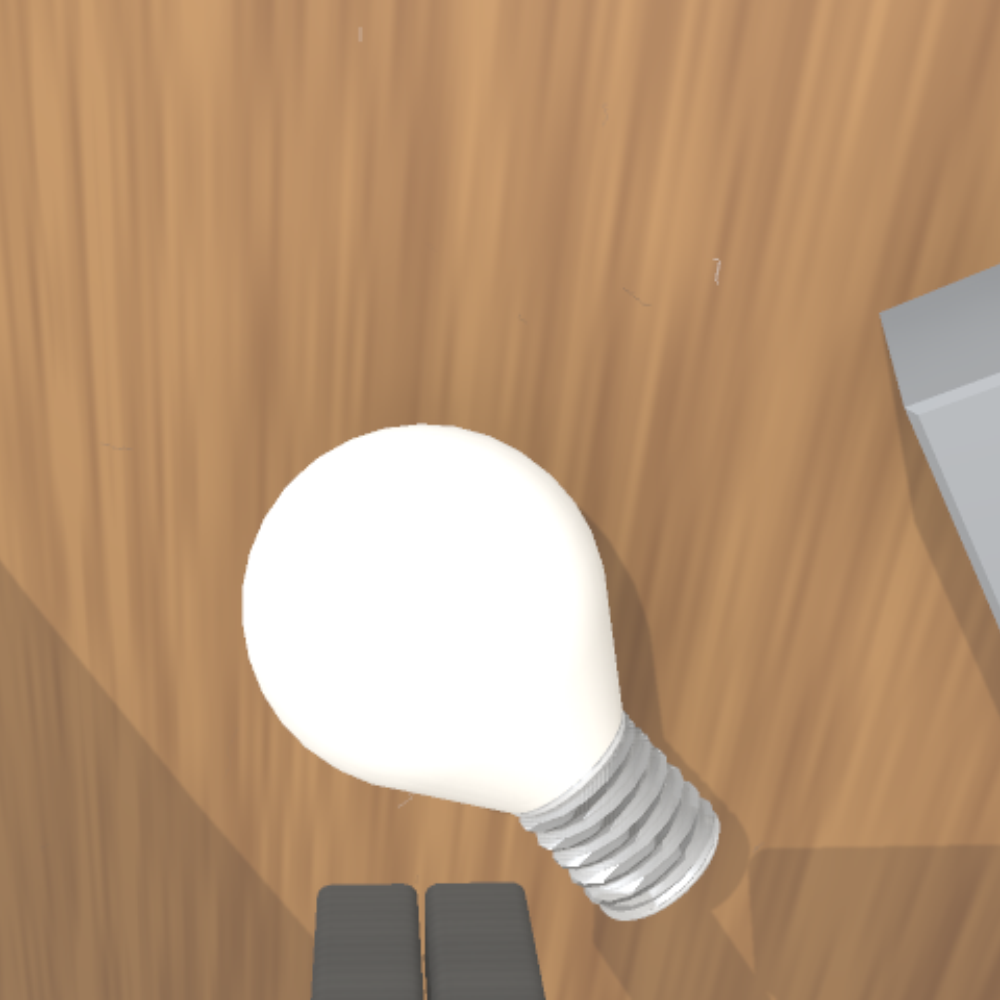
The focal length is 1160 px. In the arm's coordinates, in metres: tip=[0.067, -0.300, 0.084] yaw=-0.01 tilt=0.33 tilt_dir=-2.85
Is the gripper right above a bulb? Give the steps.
Bulb: pixel (467, 655)
Spot straight below the gripper: (505, 694)
Gap right in the image ≈ -0.005 m
Gap up in the image ≈ 0.007 m
Image right, in the arm's axes = (cos(yaw), sin(yaw)) = (cos(-0.01), sin(-0.01)) = (1.000, -0.010)
Image up, in the arm's axes = (-sin(yaw), cos(yaw)) = (0.010, 1.000)
Move = gap right · image right + gap up · image up = -0.005 · (1.000, -0.010) + 0.007 · (0.010, 1.000) = (-0.005, 0.007) m
Goal = tip + move = (0.067, -0.300) + (-0.005, 0.007) = (0.062, -0.293) m
Length of the move = √((-0.005)² + 0.007²) = 0.009 m
Lined up (within 0.02 m)? 0.009 < 0.02, so yes
